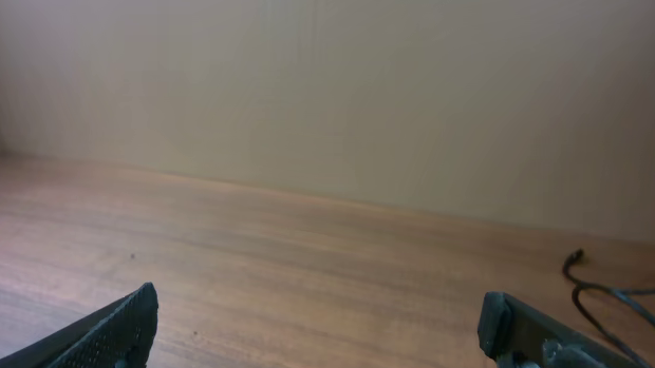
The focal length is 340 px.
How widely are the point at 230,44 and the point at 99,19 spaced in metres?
0.292

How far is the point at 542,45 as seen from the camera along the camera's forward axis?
0.485 m

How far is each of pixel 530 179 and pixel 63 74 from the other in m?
0.958

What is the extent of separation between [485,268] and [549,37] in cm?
33.7

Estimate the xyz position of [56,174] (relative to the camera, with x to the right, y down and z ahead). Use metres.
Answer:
(-0.580, -0.020, 0.720)

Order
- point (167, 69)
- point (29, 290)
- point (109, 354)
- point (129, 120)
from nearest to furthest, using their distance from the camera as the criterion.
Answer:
1. point (109, 354)
2. point (29, 290)
3. point (167, 69)
4. point (129, 120)

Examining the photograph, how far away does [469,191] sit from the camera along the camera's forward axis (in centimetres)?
58.7

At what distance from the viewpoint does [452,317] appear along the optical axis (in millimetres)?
380

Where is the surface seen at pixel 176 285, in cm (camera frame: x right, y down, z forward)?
(-18.2, 12.2, 41.0)

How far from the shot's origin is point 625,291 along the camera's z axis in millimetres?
433

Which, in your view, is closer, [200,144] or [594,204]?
[594,204]

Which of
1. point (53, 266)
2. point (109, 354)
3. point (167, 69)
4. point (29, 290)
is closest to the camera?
point (109, 354)

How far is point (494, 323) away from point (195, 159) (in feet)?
2.348

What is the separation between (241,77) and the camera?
62.9 cm

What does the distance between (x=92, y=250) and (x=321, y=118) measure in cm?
40.6

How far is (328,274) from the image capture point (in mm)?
442

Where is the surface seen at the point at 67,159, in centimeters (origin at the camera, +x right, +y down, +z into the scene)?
(-62.4, -5.8, 80.7)

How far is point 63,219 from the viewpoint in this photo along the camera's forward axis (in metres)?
0.545

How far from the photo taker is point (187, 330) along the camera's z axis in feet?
1.141

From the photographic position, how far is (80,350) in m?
0.065

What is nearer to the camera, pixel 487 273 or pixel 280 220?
pixel 487 273

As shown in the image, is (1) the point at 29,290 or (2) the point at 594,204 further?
(2) the point at 594,204

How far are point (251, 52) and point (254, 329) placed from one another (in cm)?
46.6
